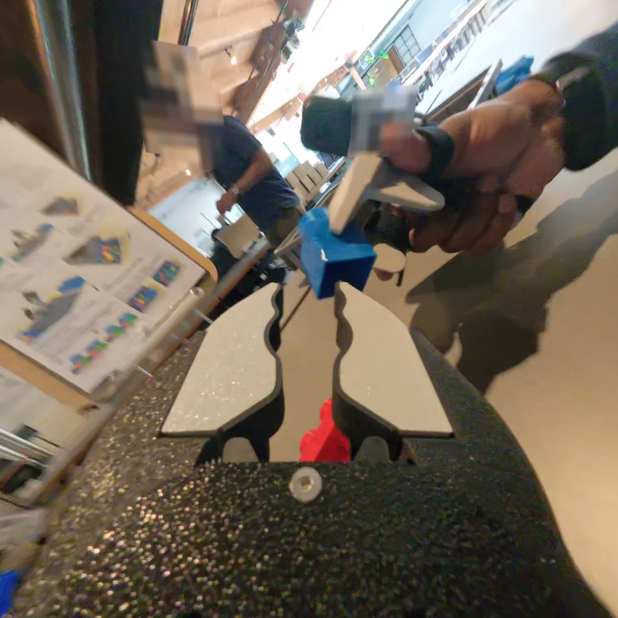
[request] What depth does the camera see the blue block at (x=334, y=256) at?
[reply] 140 mm
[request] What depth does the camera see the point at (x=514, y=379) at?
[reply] 171 mm
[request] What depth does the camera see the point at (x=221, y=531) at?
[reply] 43 mm
